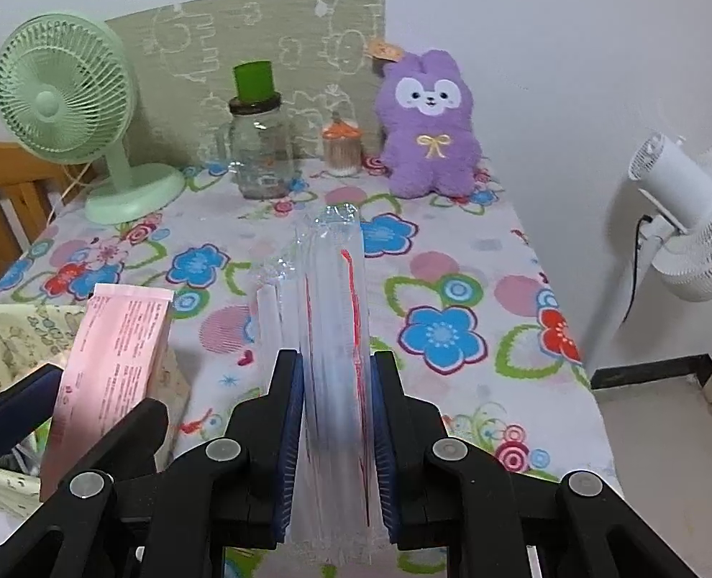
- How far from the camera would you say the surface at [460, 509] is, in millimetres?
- 69 mm or so.
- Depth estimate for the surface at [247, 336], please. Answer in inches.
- The camera is 15.8 in from the surface at [247, 336].
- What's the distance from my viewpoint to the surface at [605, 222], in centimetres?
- The camera is 77.4 cm from the surface at [605, 222].
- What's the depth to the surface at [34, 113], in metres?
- 0.408 m from the camera.
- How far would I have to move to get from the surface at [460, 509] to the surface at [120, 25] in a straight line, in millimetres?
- Approximately 771 mm.
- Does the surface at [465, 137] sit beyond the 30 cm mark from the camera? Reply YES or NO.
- YES.
